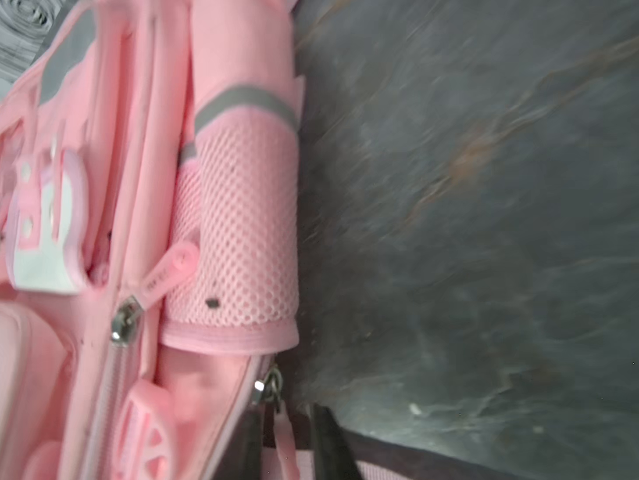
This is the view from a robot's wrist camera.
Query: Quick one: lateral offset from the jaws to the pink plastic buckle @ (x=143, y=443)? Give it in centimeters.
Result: Left by 4.9 cm.
